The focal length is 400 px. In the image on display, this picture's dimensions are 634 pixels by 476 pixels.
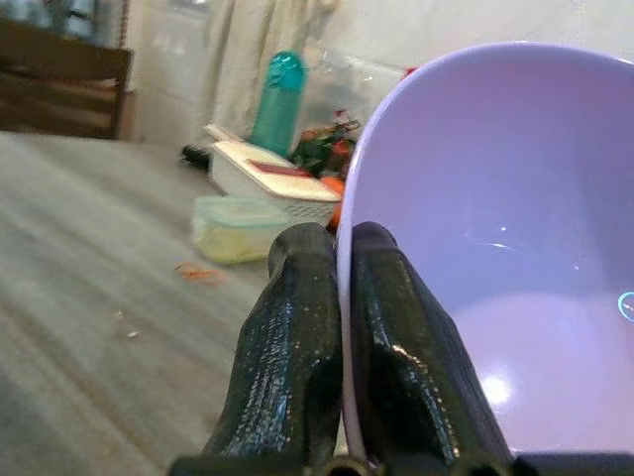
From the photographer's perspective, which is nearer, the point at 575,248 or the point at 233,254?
the point at 575,248

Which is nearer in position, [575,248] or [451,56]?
[451,56]

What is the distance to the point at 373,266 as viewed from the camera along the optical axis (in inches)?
2.77

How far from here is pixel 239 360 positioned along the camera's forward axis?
6.0cm

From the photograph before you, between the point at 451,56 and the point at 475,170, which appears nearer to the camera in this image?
the point at 451,56

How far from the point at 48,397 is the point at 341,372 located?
0.639 ft

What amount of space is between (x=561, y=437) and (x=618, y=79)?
0.338 ft

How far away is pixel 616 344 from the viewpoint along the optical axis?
0.129 metres

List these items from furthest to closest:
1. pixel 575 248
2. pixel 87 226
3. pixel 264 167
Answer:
1. pixel 264 167
2. pixel 87 226
3. pixel 575 248

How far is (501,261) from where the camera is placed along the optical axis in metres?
0.137

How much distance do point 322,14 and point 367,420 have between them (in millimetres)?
931

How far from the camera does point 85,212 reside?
0.387 metres

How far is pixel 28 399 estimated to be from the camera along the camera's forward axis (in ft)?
0.617

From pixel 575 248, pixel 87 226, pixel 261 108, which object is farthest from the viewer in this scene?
pixel 261 108

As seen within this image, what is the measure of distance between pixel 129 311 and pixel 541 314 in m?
0.242

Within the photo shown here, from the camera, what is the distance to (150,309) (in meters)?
0.275

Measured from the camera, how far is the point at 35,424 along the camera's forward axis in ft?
0.583

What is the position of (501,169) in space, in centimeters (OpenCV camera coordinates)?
(6.0, -2.0, 12.9)

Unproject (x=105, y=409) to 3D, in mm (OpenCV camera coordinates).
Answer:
(-103, 87, 194)

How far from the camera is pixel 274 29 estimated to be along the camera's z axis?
0.870 metres

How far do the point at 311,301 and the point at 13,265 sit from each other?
30.0 cm

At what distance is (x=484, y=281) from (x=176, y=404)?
0.167m

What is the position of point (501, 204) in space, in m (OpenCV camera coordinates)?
(0.063, -0.009, 0.134)
